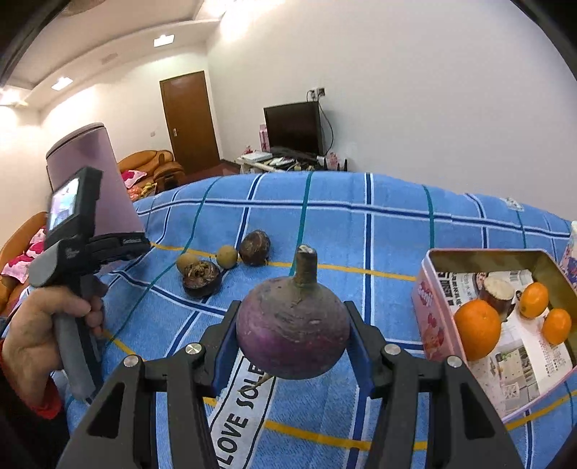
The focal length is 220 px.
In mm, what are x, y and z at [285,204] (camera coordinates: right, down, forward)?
(-7, -56, 278)

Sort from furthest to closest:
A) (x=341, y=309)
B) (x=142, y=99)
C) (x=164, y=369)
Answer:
(x=142, y=99) → (x=341, y=309) → (x=164, y=369)

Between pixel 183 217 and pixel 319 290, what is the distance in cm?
29.4

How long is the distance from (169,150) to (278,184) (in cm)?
430.6

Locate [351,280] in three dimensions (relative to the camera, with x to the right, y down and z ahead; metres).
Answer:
(0.059, 0.031, 0.211)

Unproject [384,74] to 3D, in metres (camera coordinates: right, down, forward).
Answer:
(0.558, -1.035, 0.923)

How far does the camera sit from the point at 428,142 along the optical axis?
3.093 feet

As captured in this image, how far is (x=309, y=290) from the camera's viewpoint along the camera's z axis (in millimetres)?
87

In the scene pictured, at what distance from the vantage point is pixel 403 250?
0.739 ft

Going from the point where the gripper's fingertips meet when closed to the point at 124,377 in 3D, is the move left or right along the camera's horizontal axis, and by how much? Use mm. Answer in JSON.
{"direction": "left", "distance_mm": 57}

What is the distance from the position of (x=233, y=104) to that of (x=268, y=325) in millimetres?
3582

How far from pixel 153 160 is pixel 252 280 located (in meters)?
3.80

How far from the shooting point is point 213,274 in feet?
0.70

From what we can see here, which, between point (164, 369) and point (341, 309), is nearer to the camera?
point (164, 369)

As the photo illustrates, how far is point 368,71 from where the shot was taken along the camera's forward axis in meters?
0.99

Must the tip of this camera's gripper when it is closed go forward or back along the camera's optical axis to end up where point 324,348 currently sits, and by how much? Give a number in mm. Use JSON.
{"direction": "back", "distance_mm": 50}

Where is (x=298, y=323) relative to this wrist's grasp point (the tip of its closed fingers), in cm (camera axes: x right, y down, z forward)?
(0.2, -0.9, -5.1)

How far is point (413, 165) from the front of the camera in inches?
43.44

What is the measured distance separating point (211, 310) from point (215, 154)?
177.07 inches

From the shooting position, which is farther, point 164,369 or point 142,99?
point 142,99

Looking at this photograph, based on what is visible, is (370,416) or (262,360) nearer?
(262,360)

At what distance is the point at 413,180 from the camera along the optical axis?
1.14m

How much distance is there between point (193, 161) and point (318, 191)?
4349 millimetres

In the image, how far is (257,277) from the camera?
231mm

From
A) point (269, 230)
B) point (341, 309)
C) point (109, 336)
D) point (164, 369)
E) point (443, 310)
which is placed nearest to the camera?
point (164, 369)

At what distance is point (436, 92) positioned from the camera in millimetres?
741

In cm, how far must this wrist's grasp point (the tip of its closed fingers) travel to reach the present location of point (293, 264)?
11.3
